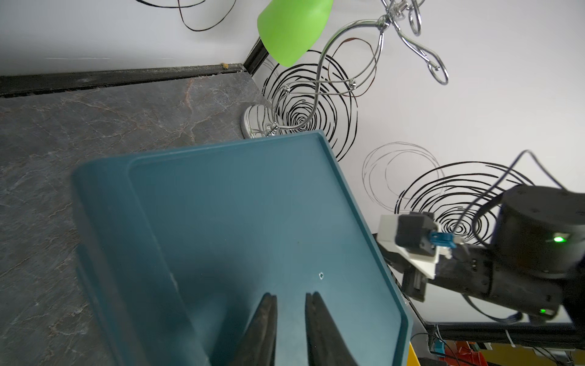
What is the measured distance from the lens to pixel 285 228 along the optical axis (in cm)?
13.3

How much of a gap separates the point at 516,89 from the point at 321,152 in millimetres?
467

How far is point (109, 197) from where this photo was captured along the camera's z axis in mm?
72

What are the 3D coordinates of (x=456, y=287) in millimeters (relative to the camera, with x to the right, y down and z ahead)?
(194, 112, 239)

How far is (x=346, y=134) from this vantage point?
57.9cm

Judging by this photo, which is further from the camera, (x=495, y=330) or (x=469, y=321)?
(x=469, y=321)

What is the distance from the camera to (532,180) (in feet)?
1.437

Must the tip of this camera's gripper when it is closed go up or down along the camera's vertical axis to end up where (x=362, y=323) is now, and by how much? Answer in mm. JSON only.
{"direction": "down", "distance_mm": 47}

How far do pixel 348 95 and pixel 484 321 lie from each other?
76.8 centimetres

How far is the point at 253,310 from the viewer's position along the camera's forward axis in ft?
0.325

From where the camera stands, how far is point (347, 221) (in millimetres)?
189

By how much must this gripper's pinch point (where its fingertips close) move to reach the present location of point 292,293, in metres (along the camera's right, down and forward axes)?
(0.001, 0.008, 0.023)

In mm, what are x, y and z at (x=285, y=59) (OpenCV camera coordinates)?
(-9, -190, 331)

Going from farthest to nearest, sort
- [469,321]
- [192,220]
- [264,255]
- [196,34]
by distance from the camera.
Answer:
[469,321] → [196,34] → [264,255] → [192,220]

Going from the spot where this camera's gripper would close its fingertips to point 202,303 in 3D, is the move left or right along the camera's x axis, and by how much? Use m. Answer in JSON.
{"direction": "left", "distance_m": 0.037}

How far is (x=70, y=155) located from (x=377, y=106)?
1.888 feet

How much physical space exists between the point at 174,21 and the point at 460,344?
1.140 meters

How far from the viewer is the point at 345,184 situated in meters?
0.202

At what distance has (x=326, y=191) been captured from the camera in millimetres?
182

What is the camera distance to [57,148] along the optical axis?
0.790 feet

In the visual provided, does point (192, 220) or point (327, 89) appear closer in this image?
point (192, 220)

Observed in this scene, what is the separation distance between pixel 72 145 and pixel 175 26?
0.795 feet

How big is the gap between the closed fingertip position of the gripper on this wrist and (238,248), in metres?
0.035

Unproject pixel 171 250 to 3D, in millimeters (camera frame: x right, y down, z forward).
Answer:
(-49, 25, 84)

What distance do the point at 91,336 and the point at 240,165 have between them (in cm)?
24.5

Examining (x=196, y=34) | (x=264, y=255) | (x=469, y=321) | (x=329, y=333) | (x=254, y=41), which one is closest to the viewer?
(x=329, y=333)
